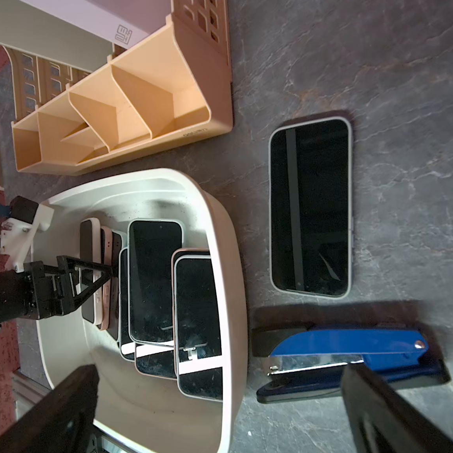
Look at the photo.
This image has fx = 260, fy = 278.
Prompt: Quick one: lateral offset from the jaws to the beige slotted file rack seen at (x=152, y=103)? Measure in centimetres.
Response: left by 7.6 centimetres

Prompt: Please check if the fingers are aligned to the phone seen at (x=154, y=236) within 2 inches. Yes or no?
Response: no

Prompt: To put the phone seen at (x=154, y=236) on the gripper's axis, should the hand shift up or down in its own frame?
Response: down

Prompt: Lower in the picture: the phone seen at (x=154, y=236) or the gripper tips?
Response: the gripper tips

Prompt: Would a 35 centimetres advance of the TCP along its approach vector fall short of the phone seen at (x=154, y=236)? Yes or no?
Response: no

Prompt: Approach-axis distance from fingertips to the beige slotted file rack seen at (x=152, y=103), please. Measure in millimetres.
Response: roughly 266 millimetres

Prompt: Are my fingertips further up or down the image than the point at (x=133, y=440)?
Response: up

